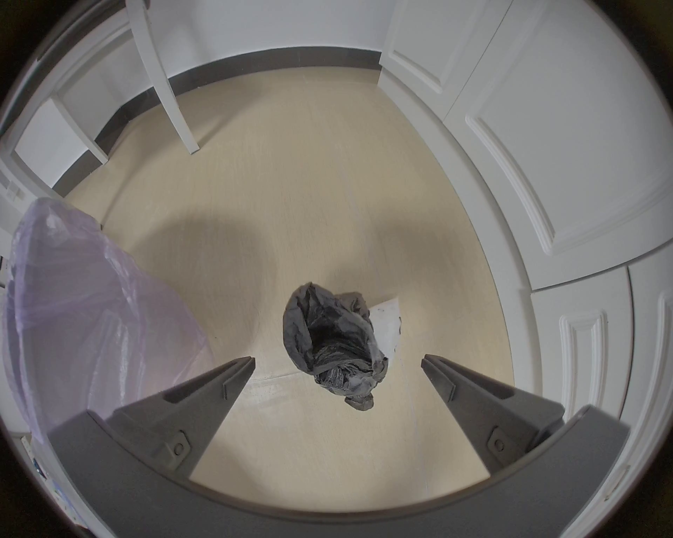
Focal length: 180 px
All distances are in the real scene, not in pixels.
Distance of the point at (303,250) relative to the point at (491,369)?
The distance separating the point at (491,369) and the point at (303,250) is roughly 42.8 centimeters.
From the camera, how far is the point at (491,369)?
Judging by eye, the point at (491,369) is 26.2 centimeters from the camera.
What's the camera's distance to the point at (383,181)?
The point at (383,181) sits 33.9 centimeters from the camera.
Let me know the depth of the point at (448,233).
The distance between the lens and the point at (448,233) is 32.6 centimeters.
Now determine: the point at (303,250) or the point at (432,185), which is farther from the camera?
When the point at (303,250) and the point at (432,185) are compared by camera distance, the farther is the point at (432,185).
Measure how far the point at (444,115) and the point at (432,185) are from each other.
The 3D distance between the point at (444,115) and the point at (432,185) comes to 17.4 centimeters.
